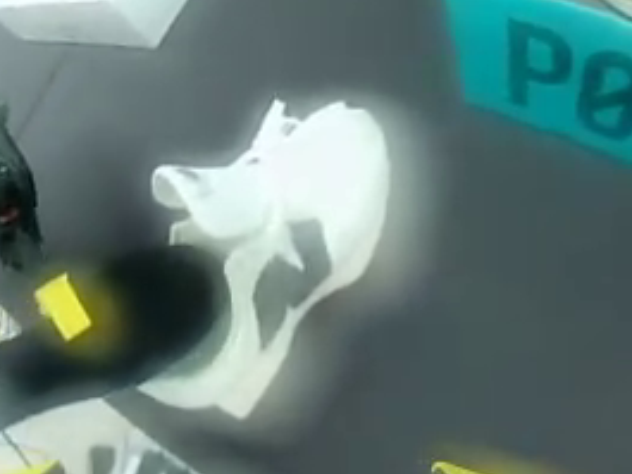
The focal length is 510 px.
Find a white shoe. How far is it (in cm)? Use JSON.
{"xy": [294, 213], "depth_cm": 36.7}
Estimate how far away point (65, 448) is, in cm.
149.8
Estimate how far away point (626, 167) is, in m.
0.327
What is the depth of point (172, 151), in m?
0.536
